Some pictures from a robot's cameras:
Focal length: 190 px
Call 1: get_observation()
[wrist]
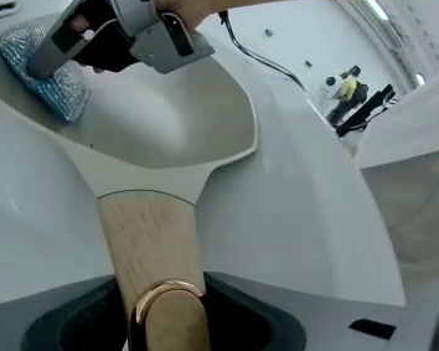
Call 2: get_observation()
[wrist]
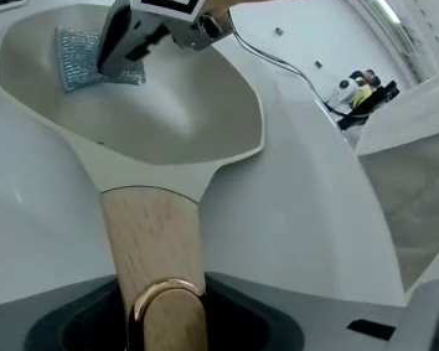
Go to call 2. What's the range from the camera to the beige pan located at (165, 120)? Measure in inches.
I'd estimate 9.5 inches.
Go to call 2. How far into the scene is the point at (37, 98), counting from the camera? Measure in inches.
It's roughly 5.2 inches from the lens.
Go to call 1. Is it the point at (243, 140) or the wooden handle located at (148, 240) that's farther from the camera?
The point at (243, 140) is more distant.
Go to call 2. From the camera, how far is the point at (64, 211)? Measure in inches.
Estimated at 4.7 inches.
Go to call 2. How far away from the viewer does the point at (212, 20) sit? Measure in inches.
7.6 inches.
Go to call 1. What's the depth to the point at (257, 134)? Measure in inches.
Around 8.2 inches.
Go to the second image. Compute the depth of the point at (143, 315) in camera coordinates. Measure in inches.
It's about 2.2 inches away.
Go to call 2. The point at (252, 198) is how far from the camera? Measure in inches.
I'd estimate 6.3 inches.
